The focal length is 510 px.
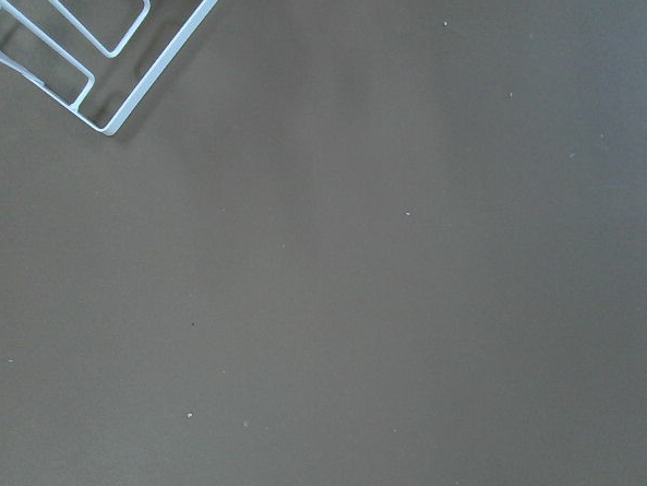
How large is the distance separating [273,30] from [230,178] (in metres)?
0.104

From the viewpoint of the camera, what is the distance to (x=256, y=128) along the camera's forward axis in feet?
1.133

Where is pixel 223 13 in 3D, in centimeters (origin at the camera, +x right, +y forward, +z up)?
(-6.8, 34.3, 15.4)

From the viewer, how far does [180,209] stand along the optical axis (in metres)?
0.345

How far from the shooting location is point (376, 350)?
351mm

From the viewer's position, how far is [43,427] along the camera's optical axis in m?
0.346

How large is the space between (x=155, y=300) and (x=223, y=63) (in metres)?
0.167

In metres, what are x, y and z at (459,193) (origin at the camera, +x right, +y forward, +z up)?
(0.094, 0.350, 0.034)

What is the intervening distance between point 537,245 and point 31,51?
1.206ft

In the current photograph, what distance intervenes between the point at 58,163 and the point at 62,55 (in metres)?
0.072

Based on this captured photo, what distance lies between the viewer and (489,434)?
355 mm

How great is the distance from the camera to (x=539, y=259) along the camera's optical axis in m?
0.353

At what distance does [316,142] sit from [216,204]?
0.080 meters

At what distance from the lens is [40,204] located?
0.342 meters

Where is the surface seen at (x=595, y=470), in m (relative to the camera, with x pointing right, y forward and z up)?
(0.194, 0.357, -0.162)

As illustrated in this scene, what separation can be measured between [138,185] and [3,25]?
0.450ft

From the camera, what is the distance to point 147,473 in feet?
1.143

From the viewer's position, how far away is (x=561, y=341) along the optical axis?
355 millimetres
